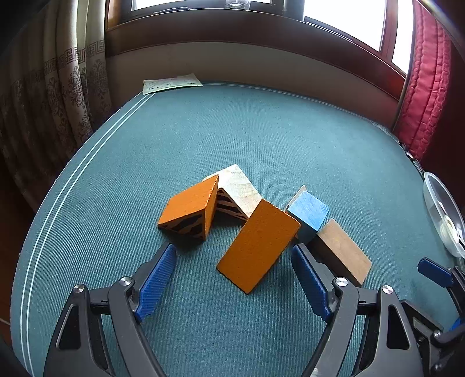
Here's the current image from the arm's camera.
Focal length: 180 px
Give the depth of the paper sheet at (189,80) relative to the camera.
That's 38.5 cm.
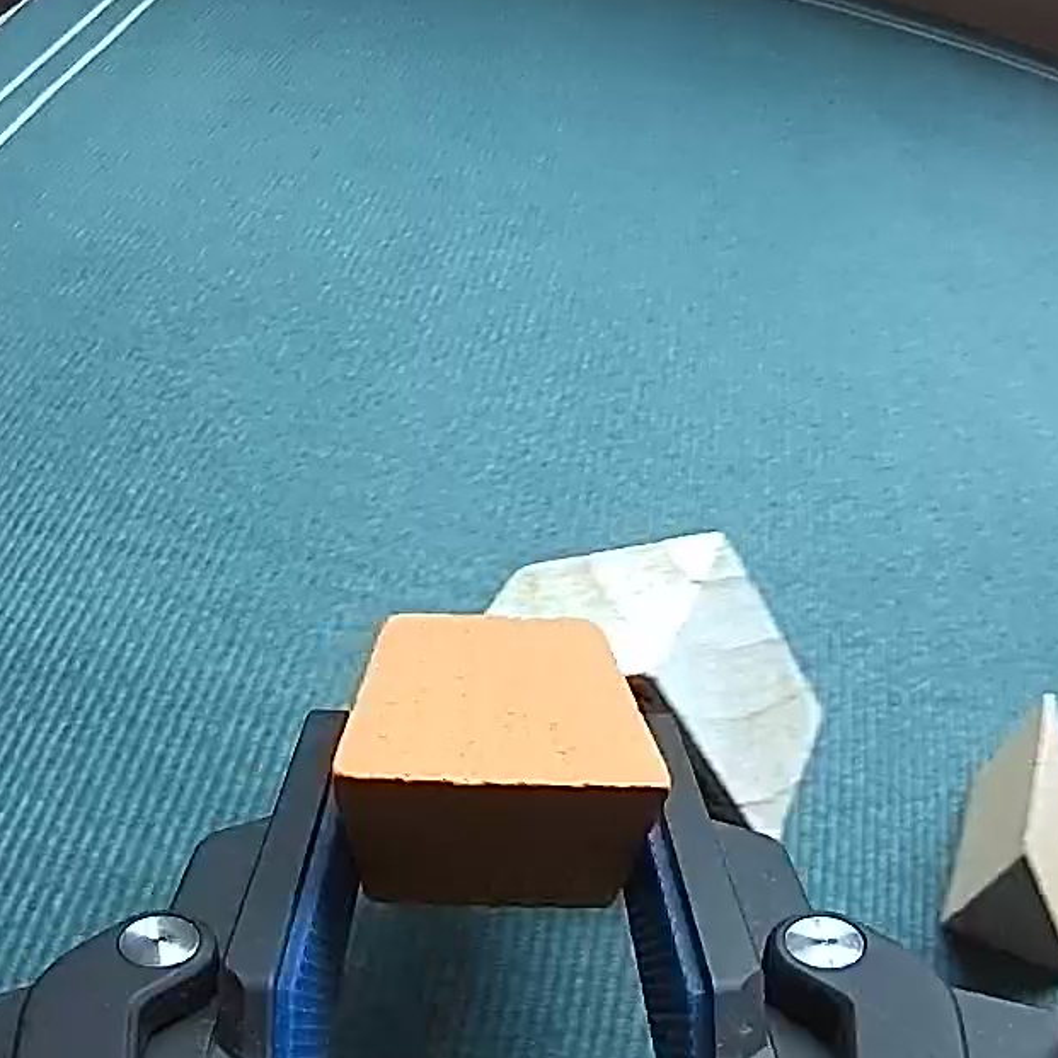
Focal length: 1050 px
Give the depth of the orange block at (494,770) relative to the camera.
That's 9.2 cm.
